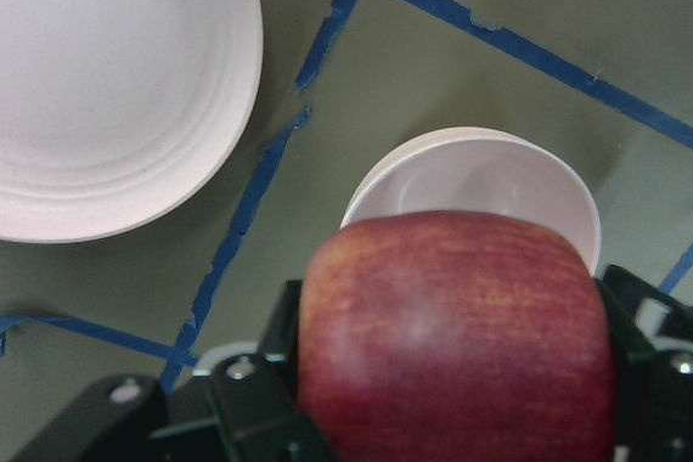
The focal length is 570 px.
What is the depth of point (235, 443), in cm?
8.1
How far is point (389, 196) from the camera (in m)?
0.294
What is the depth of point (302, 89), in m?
0.268
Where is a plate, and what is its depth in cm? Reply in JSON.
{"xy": [130, 39], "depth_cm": 24.7}
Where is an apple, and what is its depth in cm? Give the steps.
Location: (455, 343)
Edges: (299, 336), (608, 336)
Span in the image = 608 - 299 = 309 px
True span ≈ 6.5 cm
Distance = focal length · true span / span in the image = 570 · 6.5 / 309 = 12.0 cm
